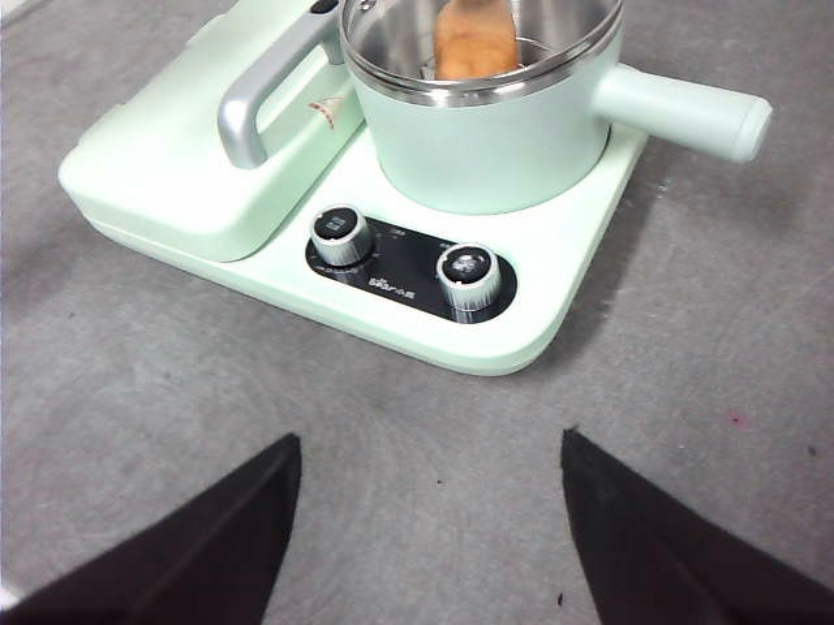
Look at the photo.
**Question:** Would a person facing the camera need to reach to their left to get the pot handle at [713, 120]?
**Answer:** Yes.

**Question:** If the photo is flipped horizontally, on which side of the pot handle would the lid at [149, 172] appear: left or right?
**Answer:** Right.

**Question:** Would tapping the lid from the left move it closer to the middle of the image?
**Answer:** Yes.

